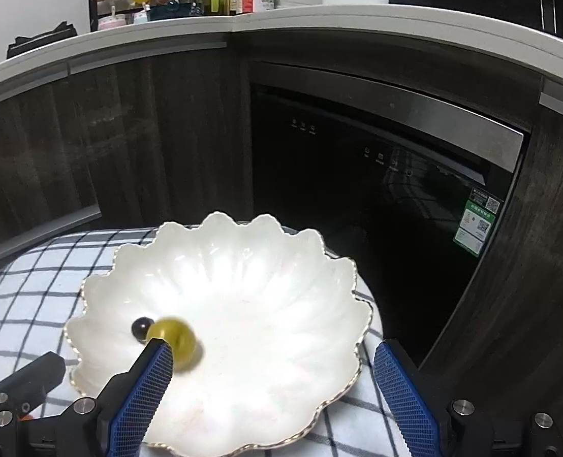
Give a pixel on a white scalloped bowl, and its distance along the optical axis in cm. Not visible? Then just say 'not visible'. (269,261), 37 cm
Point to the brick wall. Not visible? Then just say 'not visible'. not visible
